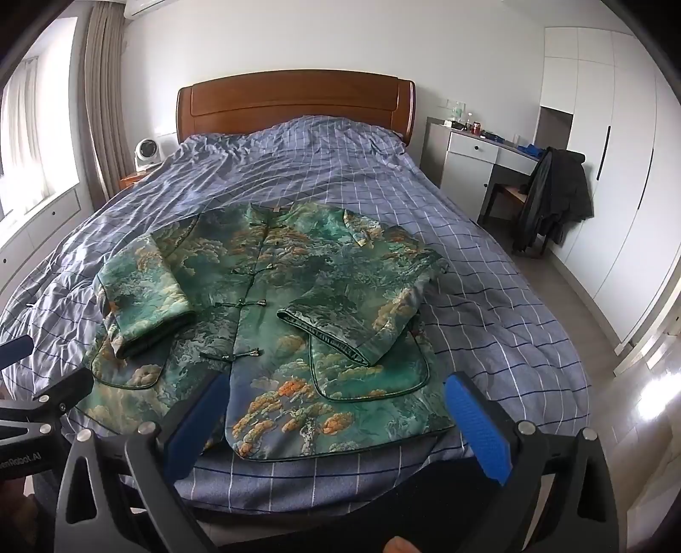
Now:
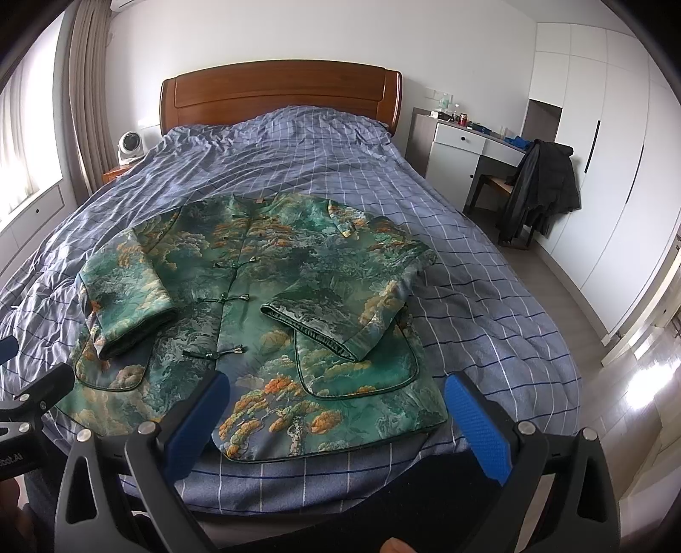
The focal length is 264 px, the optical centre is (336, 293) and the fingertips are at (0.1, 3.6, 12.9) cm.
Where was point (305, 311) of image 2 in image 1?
[320, 316]
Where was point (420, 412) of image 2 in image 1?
[430, 416]
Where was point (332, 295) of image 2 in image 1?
[346, 301]
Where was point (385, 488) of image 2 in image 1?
[393, 491]
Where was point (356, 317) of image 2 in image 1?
[369, 323]
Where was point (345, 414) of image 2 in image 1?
[356, 417]
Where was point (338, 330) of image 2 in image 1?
[352, 335]
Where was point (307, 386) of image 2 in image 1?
[320, 389]
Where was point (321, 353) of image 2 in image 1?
[335, 357]
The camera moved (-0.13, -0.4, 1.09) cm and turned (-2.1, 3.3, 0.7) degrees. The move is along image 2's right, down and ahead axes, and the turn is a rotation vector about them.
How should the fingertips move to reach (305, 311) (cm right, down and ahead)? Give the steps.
Same point in image 1: (320, 316)
Lens distortion: small
Corrected for the turn = (320, 316) rotated by (2.1, -3.3, -0.7) degrees = (305, 307)
Shift in y = 307 − 311 = -4 px, too small to triangulate
Depth by eye ≈ 31.3 cm
Right of the camera = (x − centre x) × depth / focal length = (305 − 336) × 31.3 / 264 = -3.7 cm
Down from the camera = (y − centre y) × depth / focal length = (311 − 293) × 31.3 / 264 = 2.1 cm
Offset = (right, down, depth) − fingertips = (-3.7, 2.1, 31.3) − (0.1, 3.6, 12.9) = (-3.8, -1.5, 18.4) cm
If I closed now, would that point be between the fingertips? no
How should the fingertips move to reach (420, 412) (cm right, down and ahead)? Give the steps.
Same point in image 1: (430, 416)
Lens distortion: too large to triangulate
Depth by eye ≈ 24.6 cm
Right of the camera ≈ 8.9 cm
Down from the camera ≈ 12.4 cm
Offset = (right, down, depth) − fingertips = (8.9, 12.4, 24.6) − (0.1, 3.6, 12.9) = (8.8, 8.8, 11.7) cm
If I closed now, would that point be between the fingertips? no
